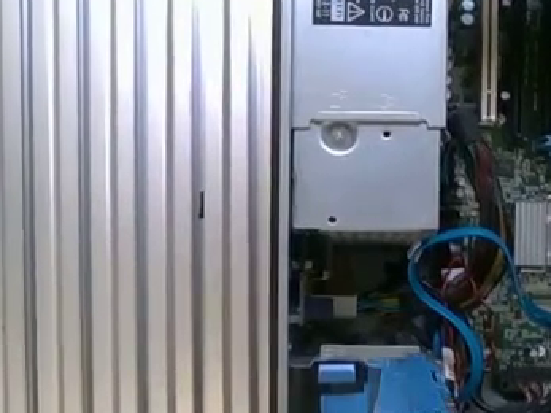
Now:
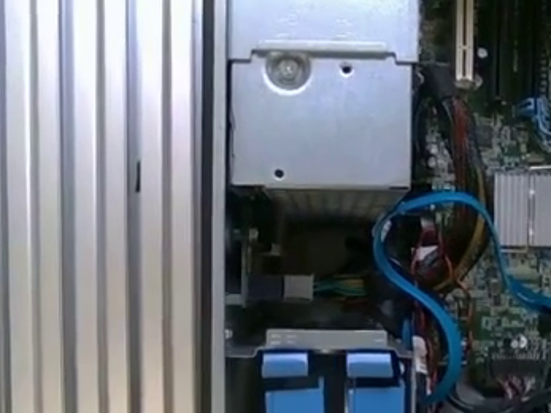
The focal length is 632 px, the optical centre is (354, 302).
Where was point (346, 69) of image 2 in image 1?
[387, 133]
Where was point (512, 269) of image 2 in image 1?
[531, 286]
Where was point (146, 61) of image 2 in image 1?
[209, 103]
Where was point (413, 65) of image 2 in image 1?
[442, 129]
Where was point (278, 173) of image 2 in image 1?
[331, 219]
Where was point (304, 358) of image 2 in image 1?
[352, 368]
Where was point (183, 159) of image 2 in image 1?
[241, 189]
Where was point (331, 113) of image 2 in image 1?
[374, 169]
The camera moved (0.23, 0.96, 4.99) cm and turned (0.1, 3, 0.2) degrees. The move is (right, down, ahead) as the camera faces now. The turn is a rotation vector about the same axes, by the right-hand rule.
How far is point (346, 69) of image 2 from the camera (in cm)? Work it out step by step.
Match in image 1: (387, 133)
Lens distortion: small
Corrected for the turn = (387, 133) rotated by (-0.1, -3, -0.2) degrees = (353, 134)
Parallax in y = 134 - 69 = 65 px
Pixels from centre = 134 - 302 = -168 px
Depth = (focal length × move down - pixels from centre × move ahead) / parallax = (632 × 0.96 - (-168) × 4.99) / 65 = (606.72 - (-838.32)) / 65 = 1445.04 / 65 = 22.2 cm
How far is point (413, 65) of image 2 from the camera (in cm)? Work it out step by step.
Match in image 1: (442, 129)
Lens distortion: small
Corrected for the turn = (442, 129) rotated by (-0.1, -3, -0.2) degrees = (408, 131)
Parallax in y = 131 - 65 = 66 px
Pixels from centre = 131 - 302 = -171 px
Depth = (focal length × move down - pixels from centre × move ahead) / parallax = (632 × 0.96 - (-171) × 4.99) / 66 = (606.72 - (-853.29)) / 66 = 1460.01 / 66 = 22.1 cm
